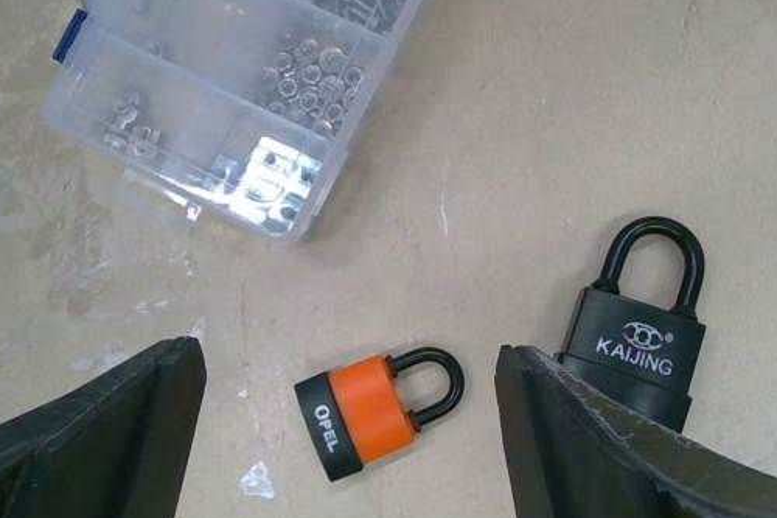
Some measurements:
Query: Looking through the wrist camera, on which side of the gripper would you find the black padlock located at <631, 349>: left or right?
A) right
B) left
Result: A
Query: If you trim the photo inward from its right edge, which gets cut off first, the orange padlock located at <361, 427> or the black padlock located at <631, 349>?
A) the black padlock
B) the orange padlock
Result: A
